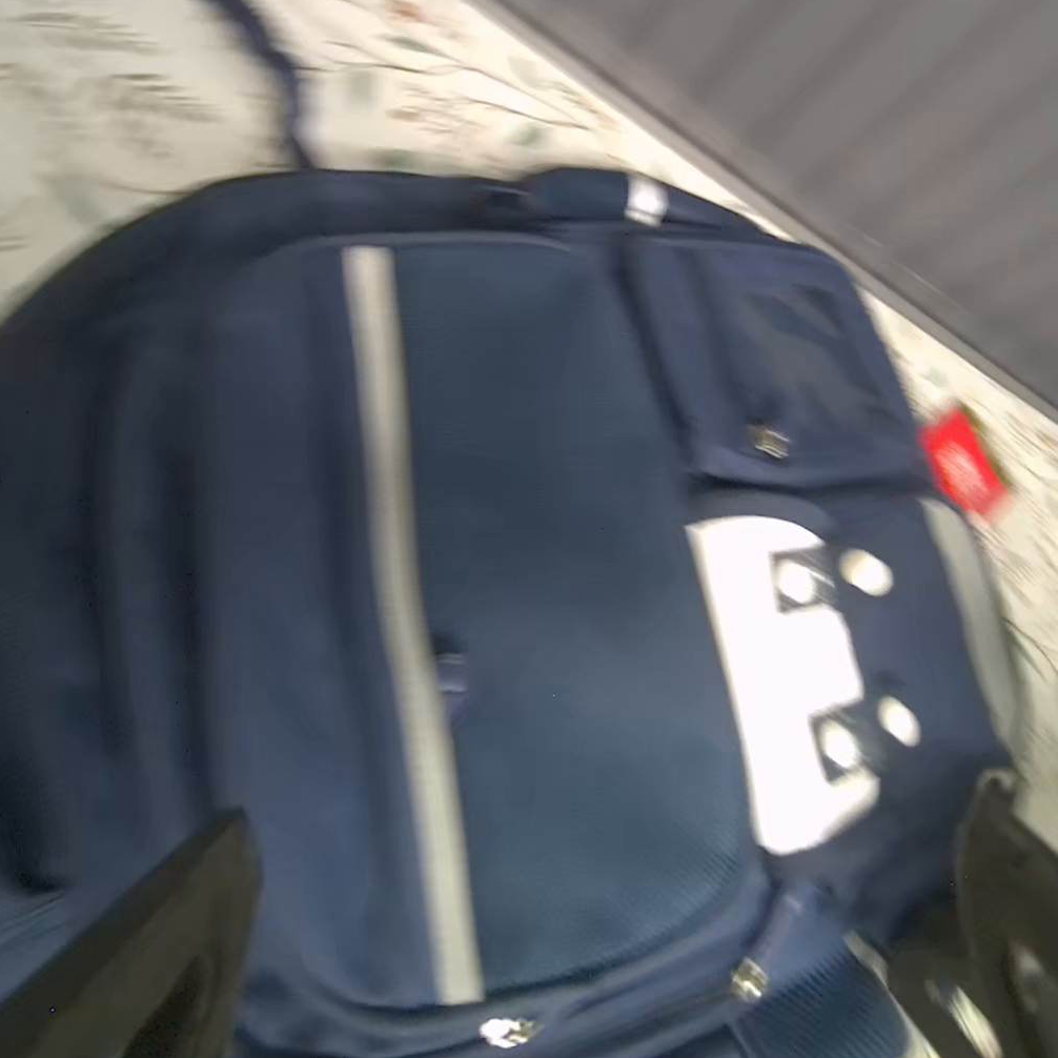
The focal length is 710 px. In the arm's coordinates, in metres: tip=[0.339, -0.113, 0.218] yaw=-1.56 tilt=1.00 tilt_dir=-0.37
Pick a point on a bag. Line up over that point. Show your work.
Bag: pixel (418, 522)
Going straight down, the gripper lands at: (356, 819)
Offset right in the picture ≈ 0.008 m
Offset up in the picture ≈ 0.081 m
Picture right, in the arm's axes = (cos(yaw), sin(yaw)) = (cos(-1.56), sin(-1.56)) = (0.011, -1.000)
Picture up, in the arm's axes = (-sin(yaw), cos(yaw)) = (1.000, 0.011)
Move = offset right × picture right + offset up × picture up = 0.008 × (0.011, -1.000) + 0.081 × (1.000, 0.011) = (0.081, -0.007) m
Goal = tip + move = (0.339, -0.113) + (0.081, -0.007) = (0.420, -0.120) m
Length of the move = √(0.081² + (-0.007)²) = 0.081 m
Lined up before moving (within 0.02 m)? 0.081 ≥ 0.02, so no
